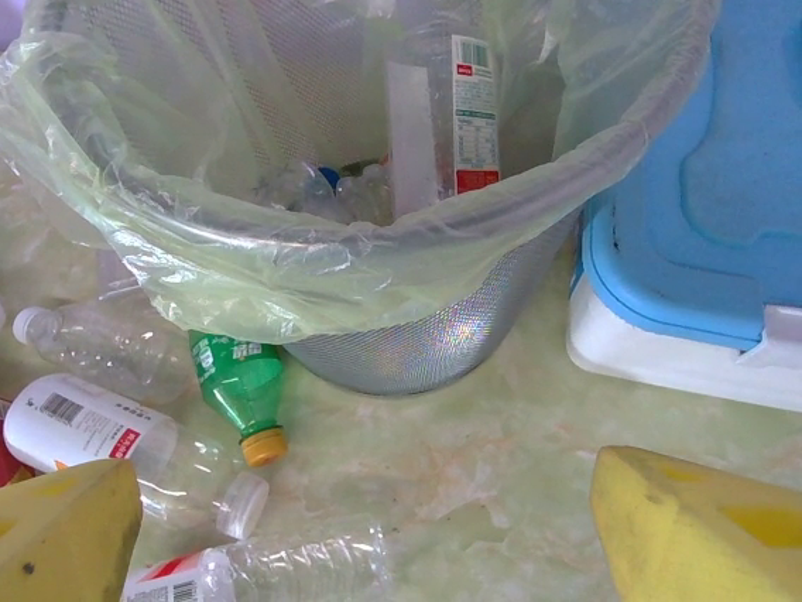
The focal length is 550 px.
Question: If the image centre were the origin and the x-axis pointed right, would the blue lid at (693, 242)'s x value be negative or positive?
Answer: positive

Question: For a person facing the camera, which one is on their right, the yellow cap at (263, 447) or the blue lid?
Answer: the yellow cap

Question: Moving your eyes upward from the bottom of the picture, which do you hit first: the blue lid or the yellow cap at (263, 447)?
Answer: the yellow cap

